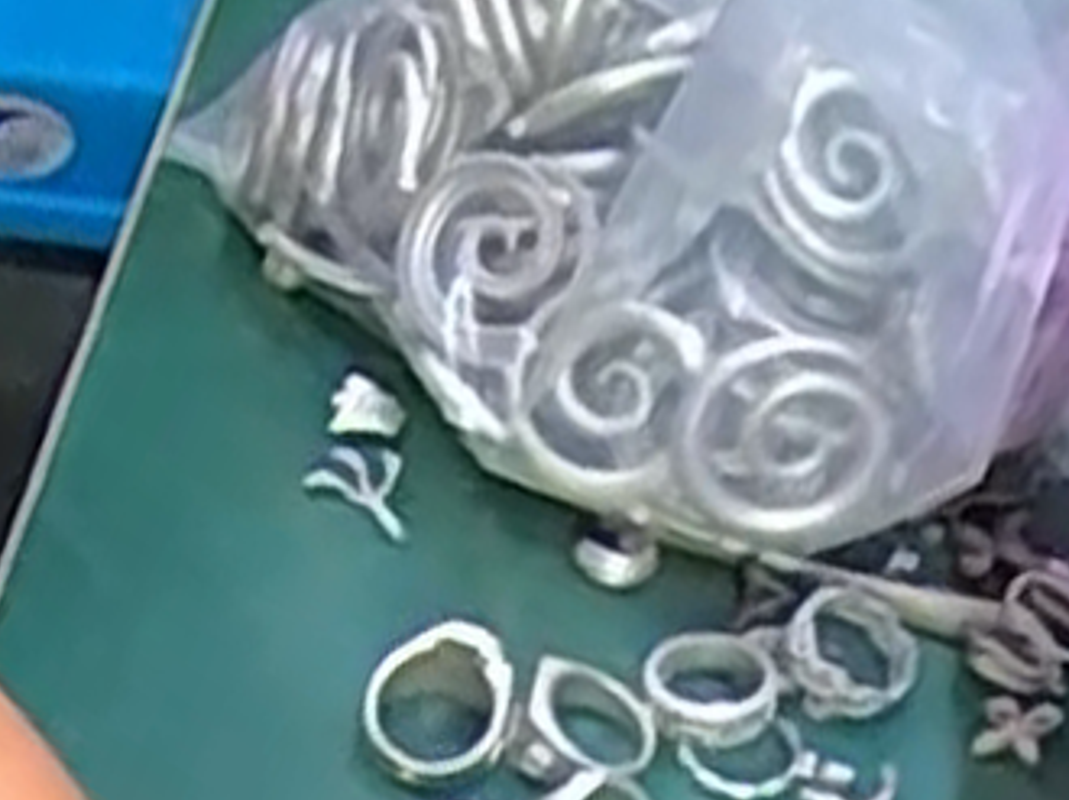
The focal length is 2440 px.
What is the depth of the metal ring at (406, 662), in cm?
40.6
